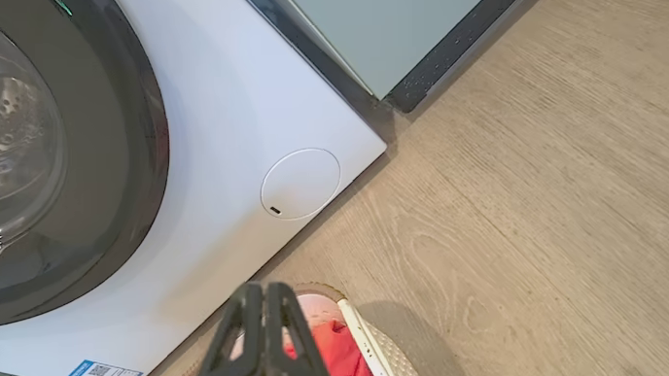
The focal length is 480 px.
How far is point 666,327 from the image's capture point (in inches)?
16.75

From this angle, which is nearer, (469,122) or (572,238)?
(572,238)

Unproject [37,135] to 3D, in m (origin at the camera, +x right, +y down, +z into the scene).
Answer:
(-0.309, -0.056, 0.463)

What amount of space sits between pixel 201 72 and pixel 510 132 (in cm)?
36.7

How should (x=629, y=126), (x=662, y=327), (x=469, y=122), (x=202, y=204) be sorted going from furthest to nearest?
(x=469, y=122)
(x=202, y=204)
(x=629, y=126)
(x=662, y=327)

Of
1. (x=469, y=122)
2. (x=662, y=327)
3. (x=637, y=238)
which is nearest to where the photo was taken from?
(x=662, y=327)

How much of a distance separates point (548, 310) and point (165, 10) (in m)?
0.462

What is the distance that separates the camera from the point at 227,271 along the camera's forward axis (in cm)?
68.2

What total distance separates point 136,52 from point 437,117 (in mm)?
413

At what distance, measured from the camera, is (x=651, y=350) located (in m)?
0.423

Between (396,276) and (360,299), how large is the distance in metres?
0.055

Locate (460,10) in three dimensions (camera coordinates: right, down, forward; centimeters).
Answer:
(14.6, -21.1, 61.1)

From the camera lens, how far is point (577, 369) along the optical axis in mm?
446

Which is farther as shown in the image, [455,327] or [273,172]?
[273,172]

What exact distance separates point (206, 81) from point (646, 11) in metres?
0.484

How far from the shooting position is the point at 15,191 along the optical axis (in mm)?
490

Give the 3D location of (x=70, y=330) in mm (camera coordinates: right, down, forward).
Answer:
(-372, 202, 621)

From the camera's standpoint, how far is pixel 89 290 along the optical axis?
55.6 cm

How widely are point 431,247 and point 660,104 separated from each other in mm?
264

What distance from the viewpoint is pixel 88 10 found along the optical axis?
37.7 centimetres

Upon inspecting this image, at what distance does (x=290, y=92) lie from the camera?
55.5 cm

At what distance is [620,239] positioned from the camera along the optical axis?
48.1 cm

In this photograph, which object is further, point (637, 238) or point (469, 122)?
point (469, 122)
